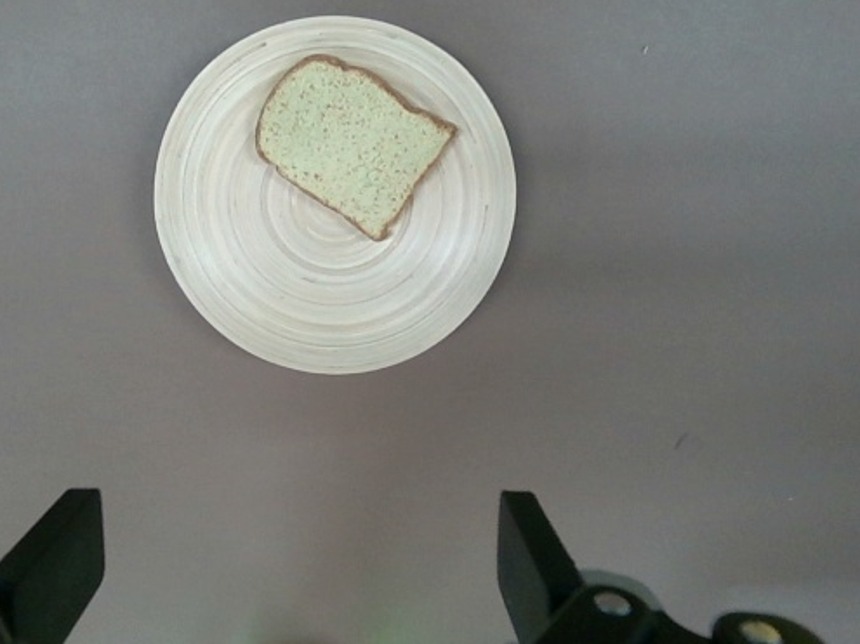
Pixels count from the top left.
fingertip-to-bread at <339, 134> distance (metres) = 0.42
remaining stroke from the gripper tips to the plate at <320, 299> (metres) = 0.44
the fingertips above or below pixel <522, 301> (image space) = below
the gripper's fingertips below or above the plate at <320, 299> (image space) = below
